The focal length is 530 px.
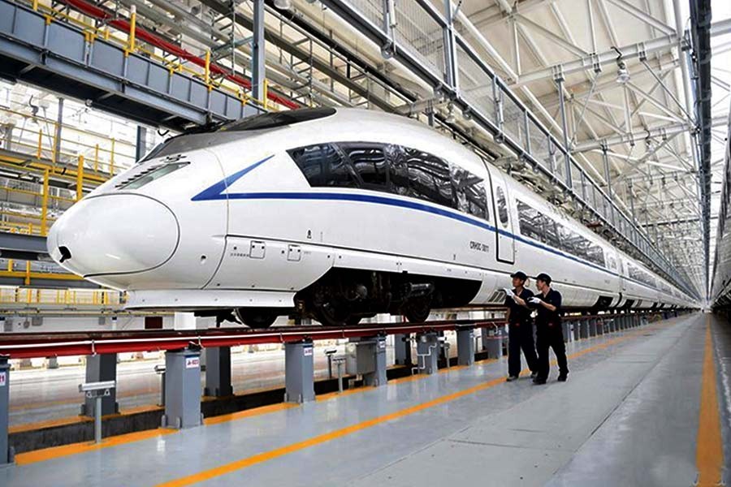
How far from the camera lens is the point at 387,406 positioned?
4.38 m

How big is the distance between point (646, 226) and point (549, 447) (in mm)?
33056

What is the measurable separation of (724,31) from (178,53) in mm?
10245

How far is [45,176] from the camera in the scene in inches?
344

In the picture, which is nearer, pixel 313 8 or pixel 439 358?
pixel 439 358

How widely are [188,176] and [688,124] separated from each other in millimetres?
15669

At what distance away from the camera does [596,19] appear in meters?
14.0

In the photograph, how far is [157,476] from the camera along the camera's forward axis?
2.64 metres

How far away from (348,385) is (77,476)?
4.66 metres

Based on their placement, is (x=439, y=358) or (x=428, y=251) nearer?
(x=428, y=251)

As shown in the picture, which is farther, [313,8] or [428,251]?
[313,8]

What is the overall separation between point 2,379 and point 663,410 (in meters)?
4.41

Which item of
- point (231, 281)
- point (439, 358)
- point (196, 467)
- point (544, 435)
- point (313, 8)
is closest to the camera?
point (196, 467)

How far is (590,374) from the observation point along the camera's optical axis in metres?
6.15

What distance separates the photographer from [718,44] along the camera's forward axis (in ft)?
43.2

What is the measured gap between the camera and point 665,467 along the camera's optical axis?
268 centimetres

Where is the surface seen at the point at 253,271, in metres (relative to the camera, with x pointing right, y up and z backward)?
(-0.86, -0.22, -4.07)

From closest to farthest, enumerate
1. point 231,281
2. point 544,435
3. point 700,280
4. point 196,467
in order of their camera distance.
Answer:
point 196,467 < point 544,435 < point 231,281 < point 700,280

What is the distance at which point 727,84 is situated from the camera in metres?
13.7

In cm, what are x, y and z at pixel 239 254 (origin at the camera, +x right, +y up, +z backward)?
(-94, -8, -393)

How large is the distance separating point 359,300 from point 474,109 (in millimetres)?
5116

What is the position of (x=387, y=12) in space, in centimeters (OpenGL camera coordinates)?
(28, 300, -687)

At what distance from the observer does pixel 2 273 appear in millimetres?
9281
